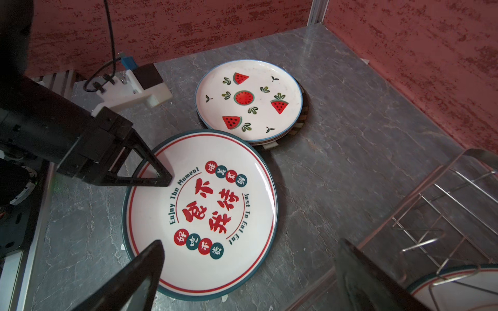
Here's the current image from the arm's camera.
Operator: Up-down offset from the TCP line to the plate seen at column 248, row 93, per the wrist camera?
Robot: 25 mm up
Operator: How far do the fingertips need to slide left or right to match up with the plate seen at column 248, row 93?
Robot: 9 mm right
Operator: How far forward, along the gripper's axis, is the plate seen at column 248, row 93 from the tips of the jaws?
Robot: About 309 mm
